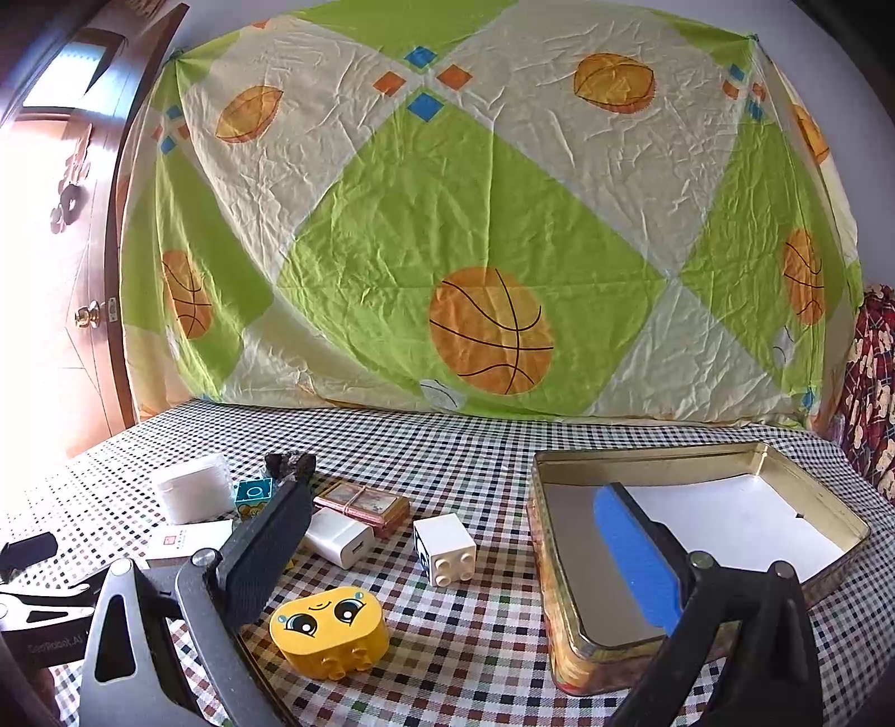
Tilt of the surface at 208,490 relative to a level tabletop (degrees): 89
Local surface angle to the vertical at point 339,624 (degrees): 90
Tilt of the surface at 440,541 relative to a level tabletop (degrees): 1
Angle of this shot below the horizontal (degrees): 13
